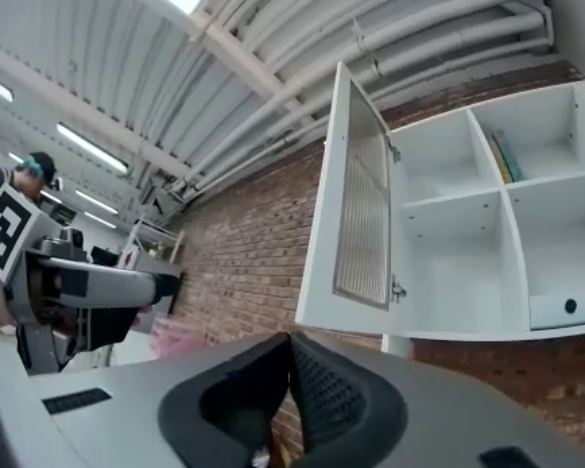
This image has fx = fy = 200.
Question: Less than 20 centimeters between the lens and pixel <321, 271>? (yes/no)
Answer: No.

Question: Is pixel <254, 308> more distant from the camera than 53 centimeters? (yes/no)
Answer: Yes.

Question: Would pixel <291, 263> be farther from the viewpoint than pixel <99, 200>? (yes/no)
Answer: No.

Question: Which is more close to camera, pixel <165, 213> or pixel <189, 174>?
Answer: Pixel <189, 174>.

